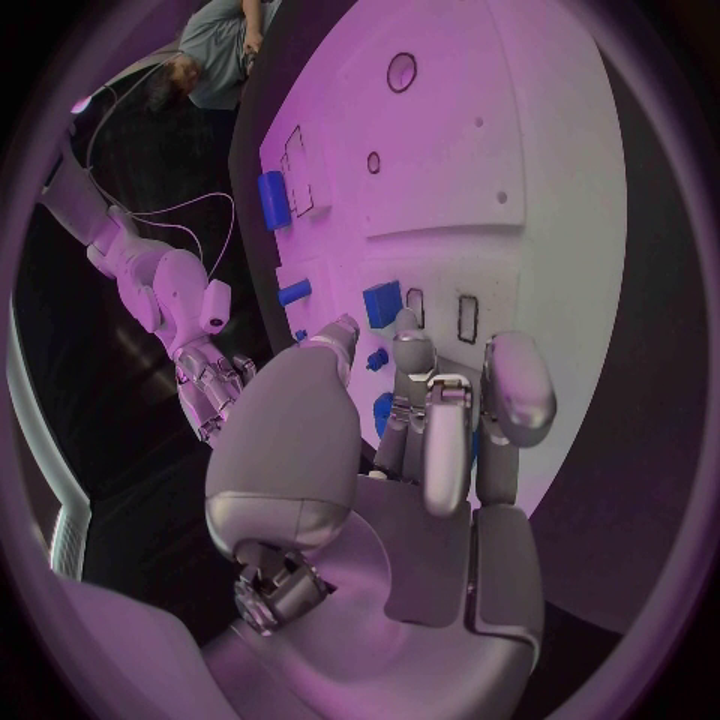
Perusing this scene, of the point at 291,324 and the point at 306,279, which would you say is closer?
the point at 306,279

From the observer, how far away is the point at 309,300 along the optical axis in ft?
0.780

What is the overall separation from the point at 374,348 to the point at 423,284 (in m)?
0.087

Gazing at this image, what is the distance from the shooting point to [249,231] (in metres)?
0.393

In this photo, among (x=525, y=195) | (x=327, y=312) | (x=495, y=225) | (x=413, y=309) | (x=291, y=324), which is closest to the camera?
(x=525, y=195)

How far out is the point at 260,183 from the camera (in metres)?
0.195

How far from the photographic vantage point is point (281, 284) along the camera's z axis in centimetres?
28.6

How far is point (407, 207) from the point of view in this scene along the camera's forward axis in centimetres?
10.8

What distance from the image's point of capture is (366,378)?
0.229 m

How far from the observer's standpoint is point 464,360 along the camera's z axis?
11.7 centimetres

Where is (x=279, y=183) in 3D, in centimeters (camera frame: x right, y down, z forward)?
(-10.3, -17.2, 20.0)

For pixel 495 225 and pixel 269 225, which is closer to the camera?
pixel 495 225

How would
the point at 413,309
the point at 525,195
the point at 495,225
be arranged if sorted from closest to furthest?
the point at 525,195
the point at 495,225
the point at 413,309

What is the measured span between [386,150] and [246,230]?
459 mm

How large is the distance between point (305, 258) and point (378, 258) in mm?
125

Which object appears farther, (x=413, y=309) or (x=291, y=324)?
(x=291, y=324)

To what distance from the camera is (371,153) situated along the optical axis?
0.110 m

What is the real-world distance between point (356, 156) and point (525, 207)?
11.6cm

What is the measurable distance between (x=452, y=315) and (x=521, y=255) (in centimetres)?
4.8

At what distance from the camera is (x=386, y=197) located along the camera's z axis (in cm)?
11.6

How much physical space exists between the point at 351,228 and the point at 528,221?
13.1 centimetres

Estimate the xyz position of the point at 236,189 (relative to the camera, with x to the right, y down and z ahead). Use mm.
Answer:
(-333, -354, 393)

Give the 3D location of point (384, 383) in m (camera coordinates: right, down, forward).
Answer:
(0.021, 0.019, 0.206)
